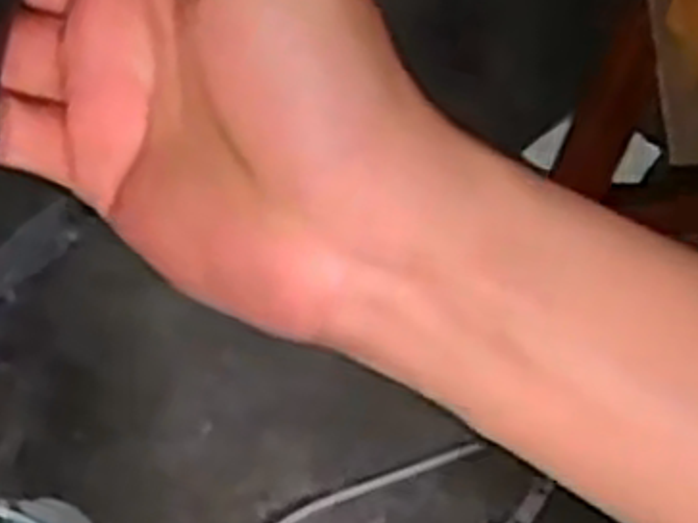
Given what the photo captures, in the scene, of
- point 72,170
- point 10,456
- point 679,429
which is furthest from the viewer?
point 10,456

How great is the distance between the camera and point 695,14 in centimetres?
71.7

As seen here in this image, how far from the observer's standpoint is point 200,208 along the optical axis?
0.311 m

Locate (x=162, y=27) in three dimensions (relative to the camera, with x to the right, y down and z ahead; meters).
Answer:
(-0.044, -0.055, 0.321)

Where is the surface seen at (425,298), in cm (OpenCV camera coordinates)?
(1.7, 0.8, 30.2)

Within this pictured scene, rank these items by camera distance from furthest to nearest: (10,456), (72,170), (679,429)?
(10,456), (72,170), (679,429)

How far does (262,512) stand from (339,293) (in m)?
0.700

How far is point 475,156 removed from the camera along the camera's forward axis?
302 mm

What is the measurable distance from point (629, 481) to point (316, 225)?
94 millimetres

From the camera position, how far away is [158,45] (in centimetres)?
32.4

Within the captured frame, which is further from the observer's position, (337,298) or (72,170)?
(72,170)

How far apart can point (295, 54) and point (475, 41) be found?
4.303ft

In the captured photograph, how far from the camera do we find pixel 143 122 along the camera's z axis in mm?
331

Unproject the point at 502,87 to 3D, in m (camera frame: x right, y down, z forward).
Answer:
(0.187, -0.211, 1.633)

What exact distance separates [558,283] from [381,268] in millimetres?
40

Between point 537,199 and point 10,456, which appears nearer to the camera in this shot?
point 537,199

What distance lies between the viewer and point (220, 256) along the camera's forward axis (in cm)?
30.9

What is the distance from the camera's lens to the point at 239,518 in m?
0.981

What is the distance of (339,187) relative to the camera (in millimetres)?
292

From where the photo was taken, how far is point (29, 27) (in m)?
0.333

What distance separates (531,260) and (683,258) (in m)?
0.039

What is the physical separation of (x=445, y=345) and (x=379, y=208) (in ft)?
0.121
